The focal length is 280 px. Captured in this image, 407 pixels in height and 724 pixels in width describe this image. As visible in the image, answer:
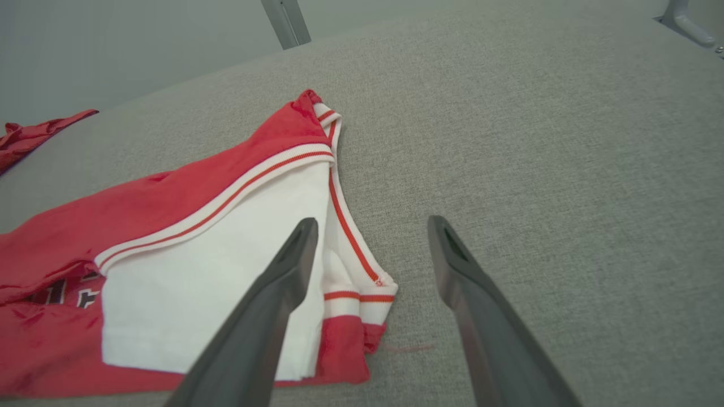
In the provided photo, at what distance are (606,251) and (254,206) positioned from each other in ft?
0.636

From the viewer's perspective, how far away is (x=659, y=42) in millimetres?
214

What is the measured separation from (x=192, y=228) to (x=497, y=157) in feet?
0.651

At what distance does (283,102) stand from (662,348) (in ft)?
0.965

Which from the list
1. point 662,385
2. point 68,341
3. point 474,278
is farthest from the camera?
point 68,341

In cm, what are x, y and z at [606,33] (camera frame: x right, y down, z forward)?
(21.4, -15.0, 23.2)

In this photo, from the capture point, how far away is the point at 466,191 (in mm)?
166

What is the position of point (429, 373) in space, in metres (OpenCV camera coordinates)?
(0.030, 0.077, 0.125)

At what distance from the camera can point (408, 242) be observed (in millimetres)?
156

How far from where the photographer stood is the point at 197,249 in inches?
6.68

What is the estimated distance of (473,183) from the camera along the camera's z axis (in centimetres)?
16.8

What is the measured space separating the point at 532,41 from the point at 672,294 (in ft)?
0.730

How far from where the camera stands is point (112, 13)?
1.708ft

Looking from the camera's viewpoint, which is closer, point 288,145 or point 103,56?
point 288,145

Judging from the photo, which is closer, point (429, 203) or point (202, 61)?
point (429, 203)

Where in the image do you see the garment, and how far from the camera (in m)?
(198,265), 0.164 m

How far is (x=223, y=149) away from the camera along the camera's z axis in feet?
0.777

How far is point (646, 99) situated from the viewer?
18.0 centimetres
